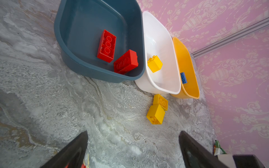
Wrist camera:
**Question:** How far above or below the gripper's pointing line does the teal tub at (87, 65) sit in the in-hand camera? Reply in plain English.
**Answer:** Go 4.8 cm up.

**Question:** What lateral correction lines the TCP up with the teal tub at (87, 65)? Reply in plain English.
**Answer:** I'd say 6.2 cm to the left.

**Question:** Report the distance the teal tub at (87, 65) lies ahead of the fingertips along the gripper's heading. Reply in plain English.
**Answer:** 6.6 cm from the fingertips.

